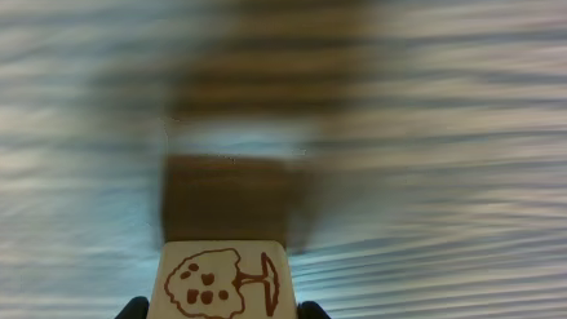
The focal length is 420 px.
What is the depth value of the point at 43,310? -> By my estimate, the point at 43,310 is 4.4 inches from the camera.
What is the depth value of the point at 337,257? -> By my estimate, the point at 337,257 is 4.3 inches from the camera.
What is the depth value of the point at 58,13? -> By my estimate, the point at 58,13 is 2.9 inches from the camera.
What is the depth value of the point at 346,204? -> By my estimate, the point at 346,204 is 4.0 inches from the camera.
